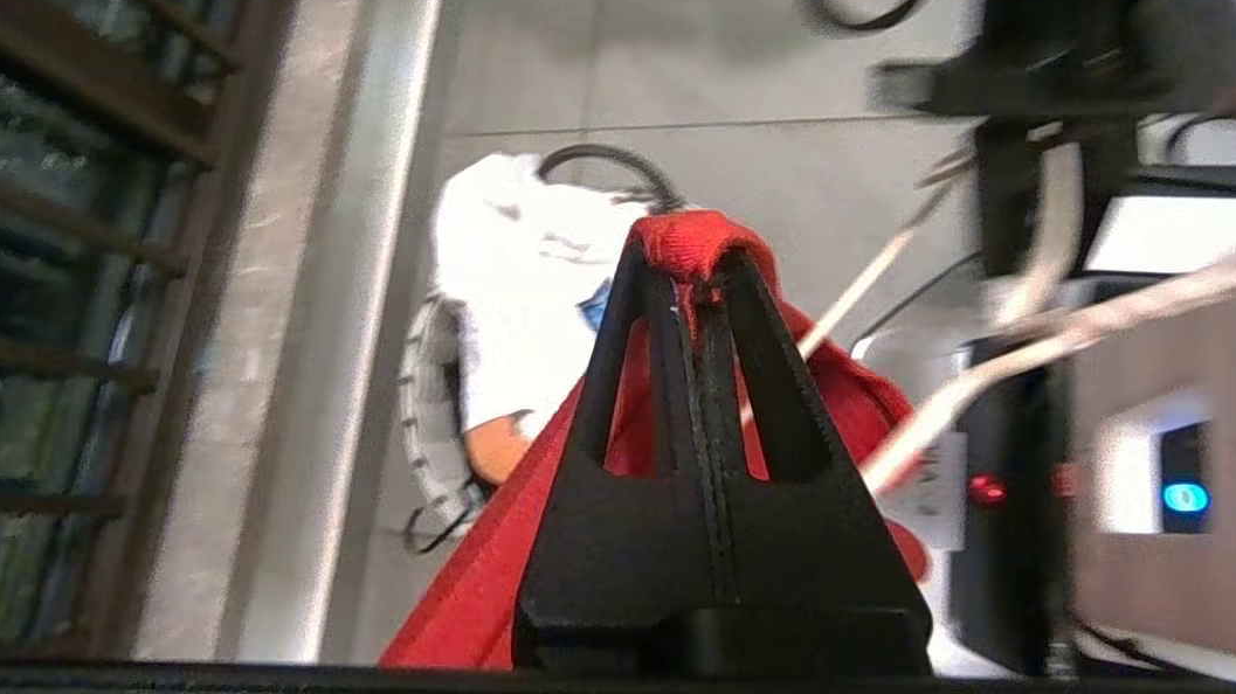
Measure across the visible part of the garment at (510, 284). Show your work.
Actual size ≈ 22.8 cm
Edge pixels: (461, 410), (551, 184)
Size in pixels = √((551 - 461)² + (410 - 184)²) = 243 px
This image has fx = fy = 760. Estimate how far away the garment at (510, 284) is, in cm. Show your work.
Depth = focal length · actual size / size in pixels = 760 · 22.8 / 243 = 71.3 cm
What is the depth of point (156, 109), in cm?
81.2
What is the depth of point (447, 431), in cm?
75.3
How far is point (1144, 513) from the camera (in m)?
0.43
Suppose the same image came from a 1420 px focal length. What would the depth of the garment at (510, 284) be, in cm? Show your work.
Depth = focal length · actual size / size in pixels = 1420 · 22.8 / 243 = 133.2 cm
